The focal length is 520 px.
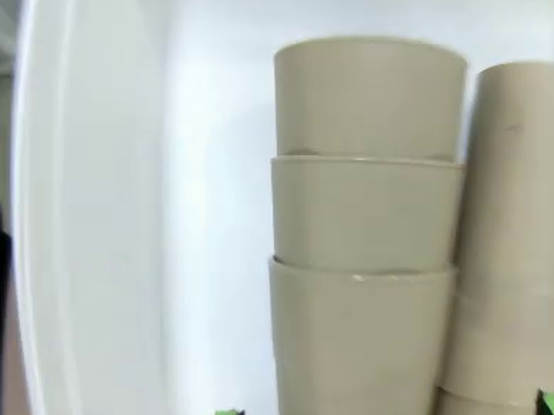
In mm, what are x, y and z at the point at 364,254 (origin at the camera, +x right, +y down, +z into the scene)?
(32, 17, 189)

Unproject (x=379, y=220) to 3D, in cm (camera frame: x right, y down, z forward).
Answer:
(3.7, 0.4, 18.7)

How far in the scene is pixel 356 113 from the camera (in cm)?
18.3

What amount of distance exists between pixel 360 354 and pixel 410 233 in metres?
0.051

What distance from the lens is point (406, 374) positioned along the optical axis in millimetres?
195

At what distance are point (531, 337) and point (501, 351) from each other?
0.014 m

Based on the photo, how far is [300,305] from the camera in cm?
19.9

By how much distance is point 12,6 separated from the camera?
65.54 inches

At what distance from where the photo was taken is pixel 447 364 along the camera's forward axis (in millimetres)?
216

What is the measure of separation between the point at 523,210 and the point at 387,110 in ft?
0.246

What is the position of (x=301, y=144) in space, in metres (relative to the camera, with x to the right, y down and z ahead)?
(0.009, -0.024, 0.196)

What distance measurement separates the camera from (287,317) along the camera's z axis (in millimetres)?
204

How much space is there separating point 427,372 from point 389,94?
11.5 cm

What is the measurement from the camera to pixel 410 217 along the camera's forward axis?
0.188 m

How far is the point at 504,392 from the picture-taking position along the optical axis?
0.198 meters

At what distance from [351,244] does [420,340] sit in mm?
49

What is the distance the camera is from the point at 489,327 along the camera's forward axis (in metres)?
0.203
